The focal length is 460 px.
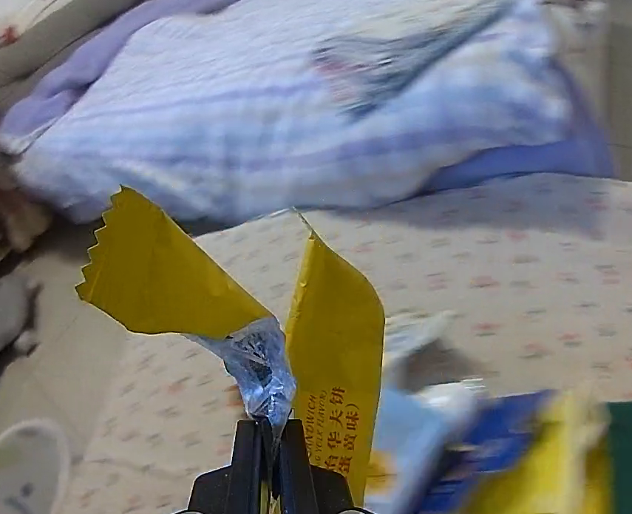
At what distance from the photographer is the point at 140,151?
0.775 meters

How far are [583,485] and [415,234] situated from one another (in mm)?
281

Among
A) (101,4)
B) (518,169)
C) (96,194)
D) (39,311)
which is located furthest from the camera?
(101,4)

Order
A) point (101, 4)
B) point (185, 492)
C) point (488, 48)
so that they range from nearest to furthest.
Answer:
point (185, 492)
point (488, 48)
point (101, 4)

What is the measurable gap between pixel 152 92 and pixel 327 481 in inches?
35.81

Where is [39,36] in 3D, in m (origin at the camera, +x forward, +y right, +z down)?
(1.529, -1.135, -0.996)

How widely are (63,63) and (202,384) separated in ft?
5.568

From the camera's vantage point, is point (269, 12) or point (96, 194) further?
point (269, 12)

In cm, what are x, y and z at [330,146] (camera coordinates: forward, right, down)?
(45.9, 1.6, -11.4)

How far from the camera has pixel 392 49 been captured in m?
0.444

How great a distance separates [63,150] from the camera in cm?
103.0

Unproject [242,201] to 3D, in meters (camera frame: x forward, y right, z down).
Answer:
(0.634, -0.102, -0.079)

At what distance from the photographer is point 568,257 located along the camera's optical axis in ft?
1.163

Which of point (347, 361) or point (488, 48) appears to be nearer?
point (347, 361)

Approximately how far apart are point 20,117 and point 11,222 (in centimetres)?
44.8

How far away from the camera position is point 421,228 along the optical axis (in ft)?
1.436

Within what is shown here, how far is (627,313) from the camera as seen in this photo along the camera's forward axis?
0.299 meters

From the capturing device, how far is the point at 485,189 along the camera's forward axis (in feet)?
1.413

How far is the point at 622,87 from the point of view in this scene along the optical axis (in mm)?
1100

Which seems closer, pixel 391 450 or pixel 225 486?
pixel 225 486

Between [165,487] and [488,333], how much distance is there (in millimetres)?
284

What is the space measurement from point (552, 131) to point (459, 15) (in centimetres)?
19.0

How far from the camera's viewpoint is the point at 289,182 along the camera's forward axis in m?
0.528
